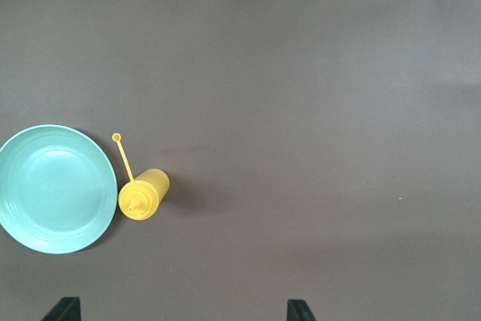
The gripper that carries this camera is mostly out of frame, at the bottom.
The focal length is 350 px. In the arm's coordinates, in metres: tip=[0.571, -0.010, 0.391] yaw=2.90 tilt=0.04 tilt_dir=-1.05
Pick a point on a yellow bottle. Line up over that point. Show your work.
Yellow bottle: pixel (141, 195)
Where the gripper would land: (207, 194)
Offset right in the image ≈ -0.072 m
Offset up in the image ≈ 0.019 m
Image right, in the arm's axes = (cos(yaw), sin(yaw)) = (cos(2.90), sin(2.90)) = (-0.971, 0.239)
Image up, in the arm's axes = (-sin(yaw), cos(yaw)) = (-0.239, -0.971)
Move = offset right × image right + offset up × image up = -0.072 × (-0.971, 0.239) + 0.019 × (-0.239, -0.971) = (0.065, -0.036) m
Goal = tip + move = (0.571, -0.010) + (0.065, -0.036) = (0.636, -0.046) m
Length of the move = √(0.065² + (-0.036)²) = 0.074 m
Already lined up (within 0.02 m)? 0.074 ≥ 0.02, so no
